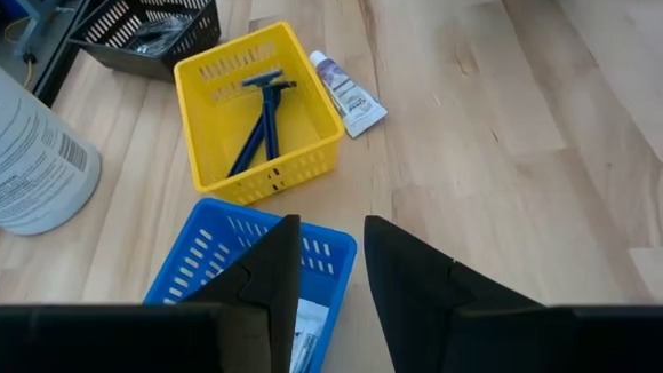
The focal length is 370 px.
Query: Compute the distance between the fingertips and the white tube located at x=361, y=111. (Unit: metres) Roughly is fine.
Result: Approximately 0.23 m.
Query: how far ahead along the gripper direction is the yellow bin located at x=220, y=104
(Unit: metres) Roughly is fine.
Result: About 0.28 m, forward only.
Query: Looking at the image, how far left or right of the fingertips is the yellow bin in metres? Roughly is fine.
Result: For the yellow bin: 0.09 m to the left.
